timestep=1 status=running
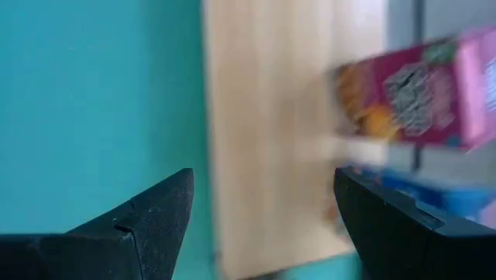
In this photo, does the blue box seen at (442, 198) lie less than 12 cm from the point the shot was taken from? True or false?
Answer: false
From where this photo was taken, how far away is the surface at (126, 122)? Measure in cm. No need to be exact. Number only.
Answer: 25
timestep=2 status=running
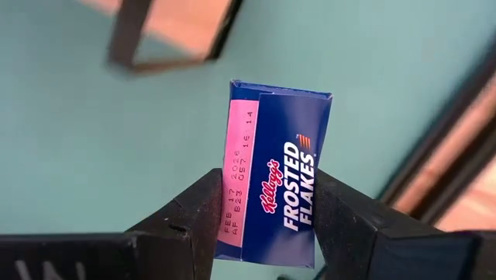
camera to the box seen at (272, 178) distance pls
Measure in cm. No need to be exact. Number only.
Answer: 10
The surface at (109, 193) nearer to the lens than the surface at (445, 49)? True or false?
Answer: false
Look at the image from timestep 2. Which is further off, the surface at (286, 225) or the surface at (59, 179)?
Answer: surface at (59, 179)
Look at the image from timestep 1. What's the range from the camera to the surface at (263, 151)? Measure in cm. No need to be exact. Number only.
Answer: 25
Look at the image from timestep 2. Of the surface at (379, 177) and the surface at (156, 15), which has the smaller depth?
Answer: surface at (156, 15)
